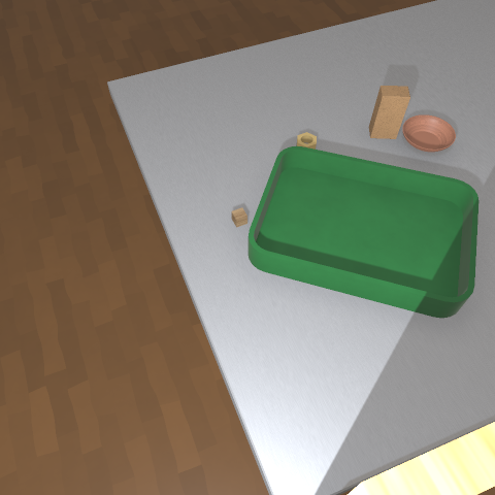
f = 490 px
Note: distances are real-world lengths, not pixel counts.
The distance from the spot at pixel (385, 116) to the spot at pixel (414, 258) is 260 millimetres.
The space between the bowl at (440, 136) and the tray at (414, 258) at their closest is 76 millimetres.
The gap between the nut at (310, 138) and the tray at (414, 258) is 30 millimetres.
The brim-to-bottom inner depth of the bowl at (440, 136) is 20 millimetres.
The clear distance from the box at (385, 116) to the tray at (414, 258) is 102 millimetres.
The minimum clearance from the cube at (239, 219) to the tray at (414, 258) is 15 millimetres.
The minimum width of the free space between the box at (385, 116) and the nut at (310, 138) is 99 millimetres.
